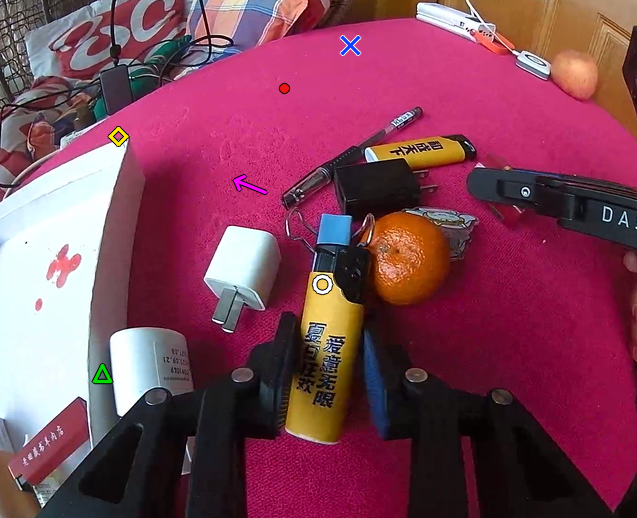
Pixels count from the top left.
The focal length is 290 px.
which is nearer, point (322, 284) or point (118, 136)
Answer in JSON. {"estimate": "point (322, 284)"}
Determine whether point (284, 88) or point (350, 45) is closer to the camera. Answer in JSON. {"estimate": "point (284, 88)"}
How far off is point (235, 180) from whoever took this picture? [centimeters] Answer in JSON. {"estimate_cm": 17.9}
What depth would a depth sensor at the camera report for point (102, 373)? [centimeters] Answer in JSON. {"estimate_cm": 9.0}
